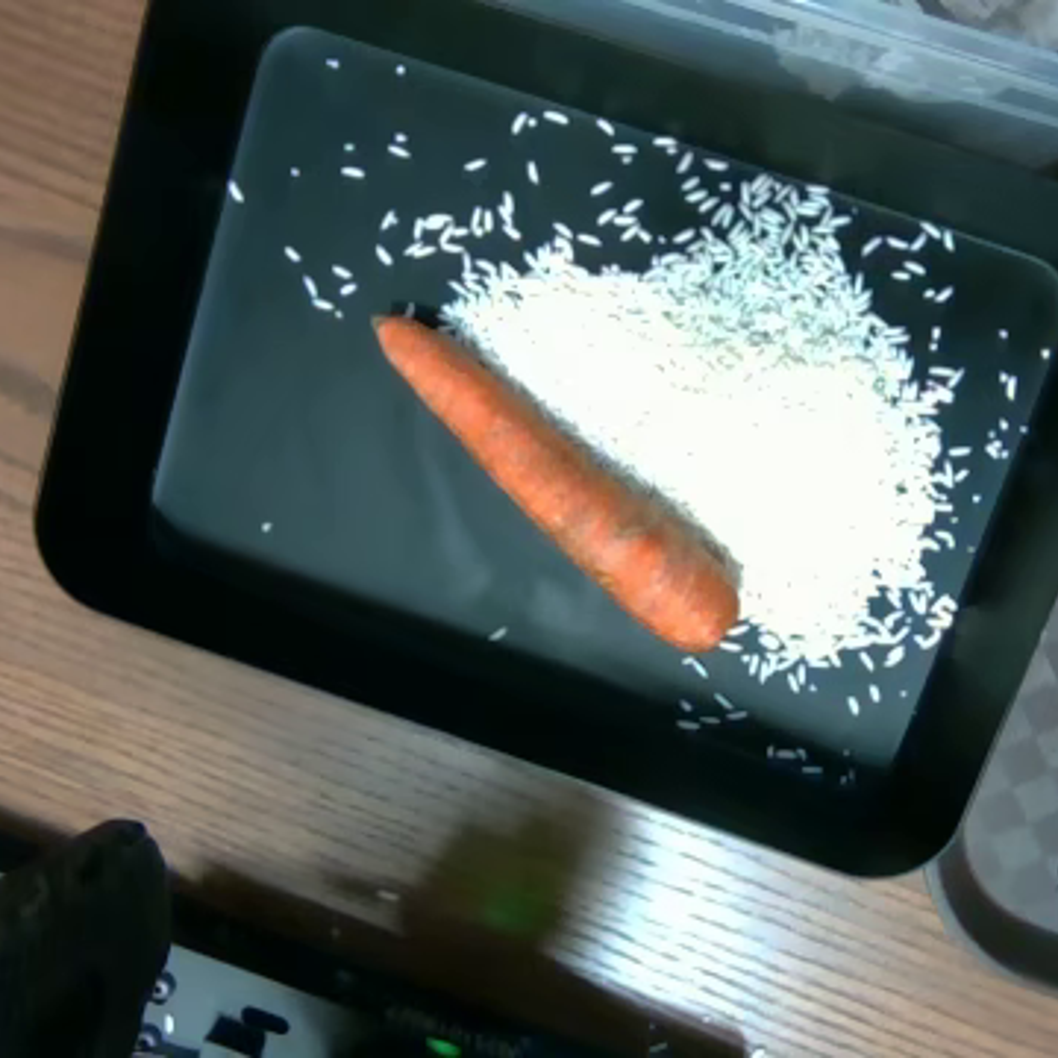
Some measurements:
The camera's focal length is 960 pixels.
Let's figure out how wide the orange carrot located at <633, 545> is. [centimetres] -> 2.4 cm
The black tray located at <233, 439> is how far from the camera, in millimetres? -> 299 mm
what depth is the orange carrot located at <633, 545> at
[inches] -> 10.6 in
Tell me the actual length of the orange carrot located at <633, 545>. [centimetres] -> 13.4 cm
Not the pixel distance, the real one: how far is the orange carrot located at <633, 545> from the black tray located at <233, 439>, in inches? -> 5.2 in
